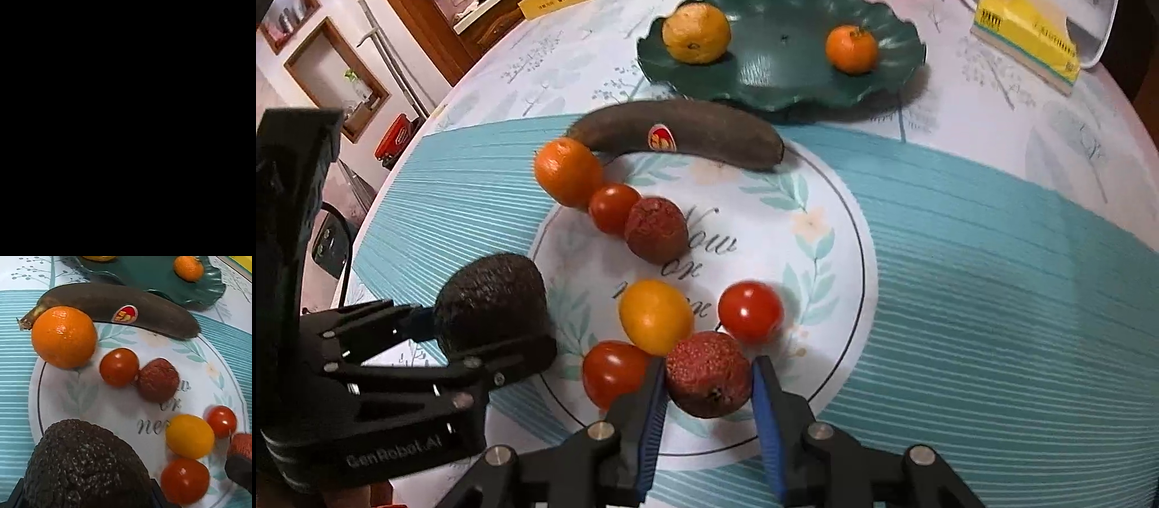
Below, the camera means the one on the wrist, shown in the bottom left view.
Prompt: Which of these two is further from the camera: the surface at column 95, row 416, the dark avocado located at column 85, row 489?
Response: the surface at column 95, row 416

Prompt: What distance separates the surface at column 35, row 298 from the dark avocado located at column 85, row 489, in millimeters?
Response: 181 millimeters

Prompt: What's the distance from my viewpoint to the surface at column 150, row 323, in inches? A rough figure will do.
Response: 8 inches

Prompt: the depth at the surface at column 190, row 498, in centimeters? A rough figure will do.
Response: 12 centimeters

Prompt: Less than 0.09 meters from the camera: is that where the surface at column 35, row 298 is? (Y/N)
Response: N

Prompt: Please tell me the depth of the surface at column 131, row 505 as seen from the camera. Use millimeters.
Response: 77 millimeters

